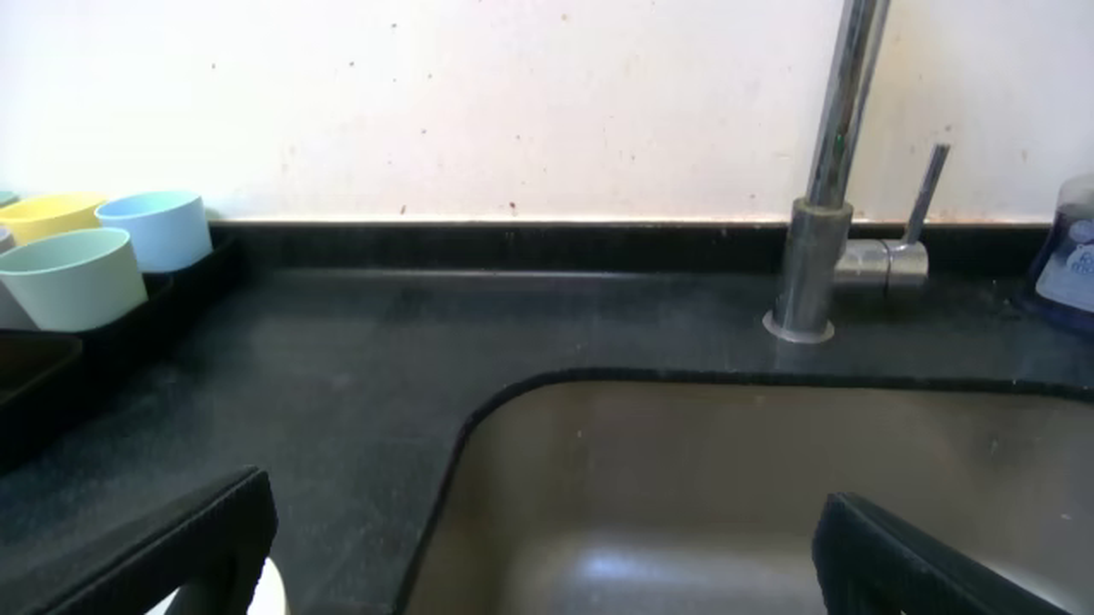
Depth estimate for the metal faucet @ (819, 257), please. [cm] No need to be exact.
36 centimetres.
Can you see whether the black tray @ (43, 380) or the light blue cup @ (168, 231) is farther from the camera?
The light blue cup.
